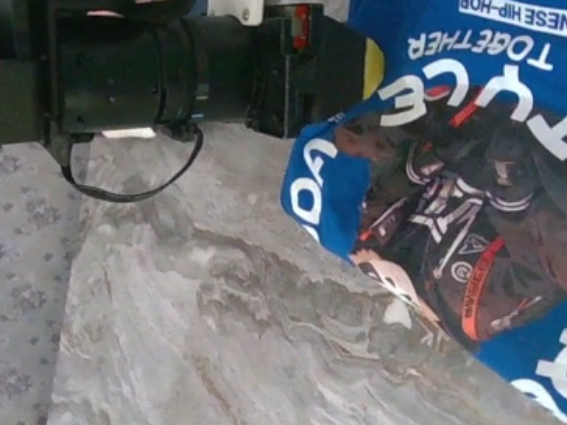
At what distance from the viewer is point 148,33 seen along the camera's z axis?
280 mm

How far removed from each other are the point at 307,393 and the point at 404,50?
241 millimetres

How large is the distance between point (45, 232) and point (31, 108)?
0.607 m

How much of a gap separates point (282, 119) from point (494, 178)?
0.112 meters

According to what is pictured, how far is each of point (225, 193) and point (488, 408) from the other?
29.6cm

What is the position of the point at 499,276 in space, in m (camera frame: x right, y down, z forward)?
(0.105, 0.031, 0.304)

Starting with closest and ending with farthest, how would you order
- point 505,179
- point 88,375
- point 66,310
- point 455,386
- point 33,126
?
1. point 33,126
2. point 505,179
3. point 455,386
4. point 88,375
5. point 66,310

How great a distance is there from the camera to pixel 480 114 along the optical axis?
0.330m

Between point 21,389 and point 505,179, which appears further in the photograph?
point 21,389

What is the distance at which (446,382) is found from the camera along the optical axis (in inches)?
13.90

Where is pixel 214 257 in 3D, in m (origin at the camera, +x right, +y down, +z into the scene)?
(-0.063, 0.041, 0.543)

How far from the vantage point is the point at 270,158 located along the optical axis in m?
0.506

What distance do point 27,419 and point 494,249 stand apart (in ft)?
2.365

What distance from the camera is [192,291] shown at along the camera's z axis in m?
0.559

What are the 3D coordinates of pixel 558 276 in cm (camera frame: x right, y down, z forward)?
(12.6, 3.0, 28.5)

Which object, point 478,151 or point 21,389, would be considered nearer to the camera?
point 478,151

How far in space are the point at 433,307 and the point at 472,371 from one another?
0.051 m

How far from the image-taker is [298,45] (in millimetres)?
305

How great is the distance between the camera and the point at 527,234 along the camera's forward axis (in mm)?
299

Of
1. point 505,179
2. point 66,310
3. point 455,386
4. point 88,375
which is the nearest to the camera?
point 505,179

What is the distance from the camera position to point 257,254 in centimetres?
49.8

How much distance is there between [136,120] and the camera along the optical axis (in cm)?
28.8

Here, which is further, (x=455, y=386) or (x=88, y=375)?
(x=88, y=375)
